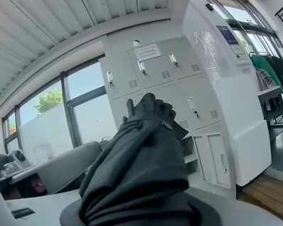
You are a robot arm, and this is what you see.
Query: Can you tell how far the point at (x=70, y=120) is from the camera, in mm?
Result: 1550 mm.
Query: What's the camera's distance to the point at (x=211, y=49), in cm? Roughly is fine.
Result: Somewhere near 135 cm.
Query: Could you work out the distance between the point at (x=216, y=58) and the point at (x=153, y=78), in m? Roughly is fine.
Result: About 1.22 m.
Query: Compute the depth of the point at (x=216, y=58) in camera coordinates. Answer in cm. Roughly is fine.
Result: Roughly 133 cm.
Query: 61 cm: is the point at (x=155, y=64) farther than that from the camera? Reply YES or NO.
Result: YES
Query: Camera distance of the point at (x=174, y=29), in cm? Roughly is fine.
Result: Estimated at 147 cm.
